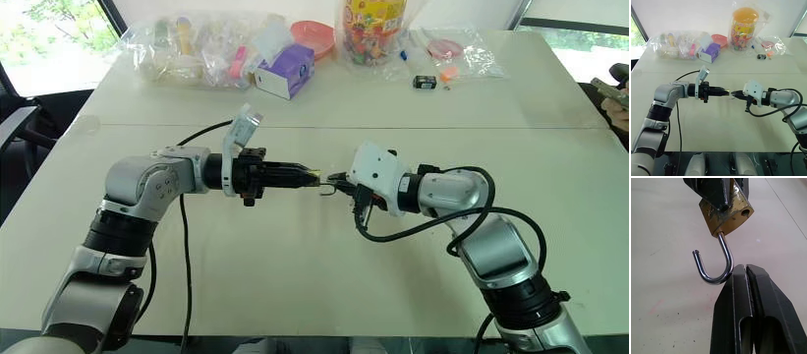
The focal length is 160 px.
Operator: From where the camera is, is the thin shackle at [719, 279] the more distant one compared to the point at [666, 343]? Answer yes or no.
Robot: no
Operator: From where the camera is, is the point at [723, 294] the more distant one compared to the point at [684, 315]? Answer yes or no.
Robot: no
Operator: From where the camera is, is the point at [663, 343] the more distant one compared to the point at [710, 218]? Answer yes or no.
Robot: yes
